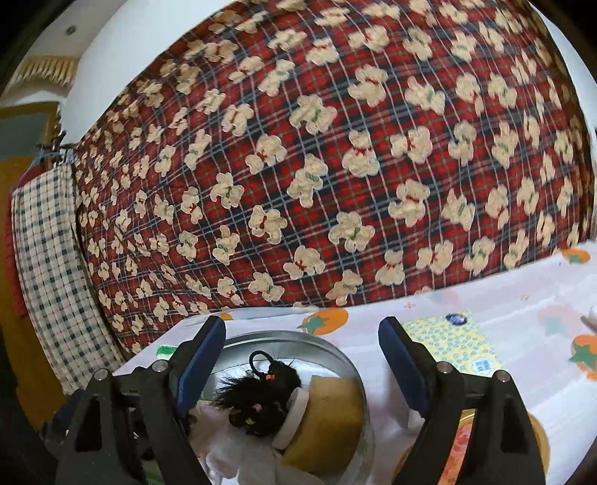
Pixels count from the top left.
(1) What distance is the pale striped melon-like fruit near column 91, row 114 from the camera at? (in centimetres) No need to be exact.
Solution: No pale striped melon-like fruit in view, so I can't say.
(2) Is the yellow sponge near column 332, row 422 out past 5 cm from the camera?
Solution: yes
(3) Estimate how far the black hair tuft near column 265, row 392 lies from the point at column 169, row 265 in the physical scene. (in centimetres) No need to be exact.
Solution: approximately 47 cm
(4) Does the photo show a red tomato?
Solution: no
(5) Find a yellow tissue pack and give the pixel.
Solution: column 452, row 343
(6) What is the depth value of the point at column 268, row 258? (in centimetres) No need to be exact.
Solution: approximately 43 cm
